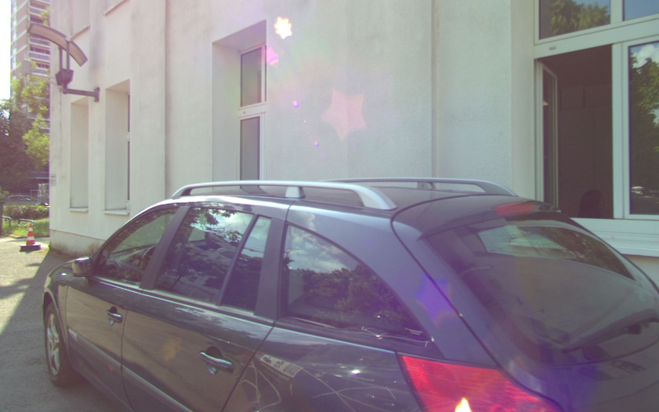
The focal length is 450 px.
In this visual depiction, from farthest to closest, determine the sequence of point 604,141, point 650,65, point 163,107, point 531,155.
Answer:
1. point 163,107
2. point 531,155
3. point 604,141
4. point 650,65

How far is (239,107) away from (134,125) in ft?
10.2

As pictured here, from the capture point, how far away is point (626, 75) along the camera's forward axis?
2693 mm

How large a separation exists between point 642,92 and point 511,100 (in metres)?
0.76

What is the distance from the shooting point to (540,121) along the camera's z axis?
2.98 metres

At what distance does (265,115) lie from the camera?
515 centimetres

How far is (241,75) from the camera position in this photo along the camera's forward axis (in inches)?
217

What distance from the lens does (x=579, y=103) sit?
2.91 metres

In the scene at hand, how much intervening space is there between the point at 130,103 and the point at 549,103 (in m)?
7.03

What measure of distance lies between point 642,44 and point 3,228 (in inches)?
632

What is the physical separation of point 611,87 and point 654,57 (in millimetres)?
266

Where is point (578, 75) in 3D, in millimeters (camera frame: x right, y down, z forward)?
(1629, -831, 2888)

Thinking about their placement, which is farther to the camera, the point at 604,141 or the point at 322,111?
the point at 322,111

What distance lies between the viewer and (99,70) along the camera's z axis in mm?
7446

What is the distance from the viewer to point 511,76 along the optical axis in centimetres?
310

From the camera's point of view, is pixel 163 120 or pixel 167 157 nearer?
pixel 167 157

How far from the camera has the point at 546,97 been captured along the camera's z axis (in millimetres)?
2929

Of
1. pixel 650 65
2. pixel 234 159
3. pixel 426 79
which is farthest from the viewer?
pixel 234 159

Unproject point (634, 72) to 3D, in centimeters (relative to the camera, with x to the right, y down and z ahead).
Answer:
(186, -79, 268)

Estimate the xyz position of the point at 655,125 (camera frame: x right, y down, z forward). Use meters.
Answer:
(1.92, -0.46, 2.60)

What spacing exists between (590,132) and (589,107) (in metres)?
0.16

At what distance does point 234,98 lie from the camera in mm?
5636

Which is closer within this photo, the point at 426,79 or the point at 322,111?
the point at 426,79
